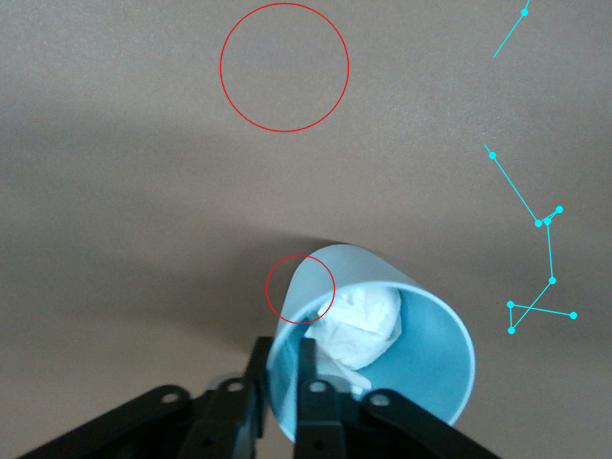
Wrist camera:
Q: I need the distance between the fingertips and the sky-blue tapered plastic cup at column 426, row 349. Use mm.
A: approx 64 mm
